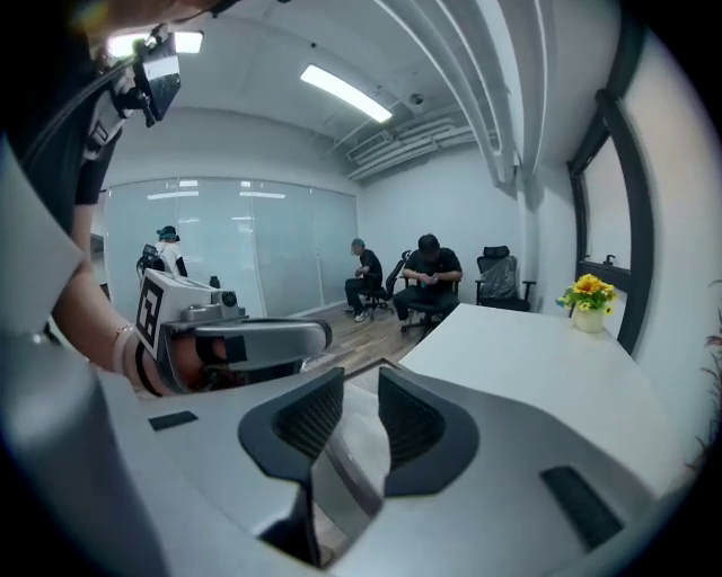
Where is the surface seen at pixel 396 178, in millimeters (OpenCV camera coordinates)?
(713, -2178, 3045)

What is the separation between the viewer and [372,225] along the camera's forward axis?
11.844 feet

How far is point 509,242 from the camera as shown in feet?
6.539

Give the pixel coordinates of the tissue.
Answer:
(364,434)

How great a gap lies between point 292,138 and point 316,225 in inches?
69.47

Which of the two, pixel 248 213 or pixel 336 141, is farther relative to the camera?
pixel 336 141

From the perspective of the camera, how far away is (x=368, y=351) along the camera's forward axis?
5.936ft

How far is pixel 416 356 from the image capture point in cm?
38.7

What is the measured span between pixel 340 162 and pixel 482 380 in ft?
13.650

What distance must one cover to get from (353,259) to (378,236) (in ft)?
2.457

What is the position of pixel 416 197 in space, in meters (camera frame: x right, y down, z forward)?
(1.032, -1.654, 2.858)

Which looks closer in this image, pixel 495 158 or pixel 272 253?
pixel 495 158

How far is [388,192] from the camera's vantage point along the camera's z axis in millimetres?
3223

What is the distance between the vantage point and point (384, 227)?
3422 mm

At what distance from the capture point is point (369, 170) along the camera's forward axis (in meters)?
3.030

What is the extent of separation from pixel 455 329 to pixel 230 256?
2.832m

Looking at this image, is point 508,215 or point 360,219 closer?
point 508,215

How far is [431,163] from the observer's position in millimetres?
2533
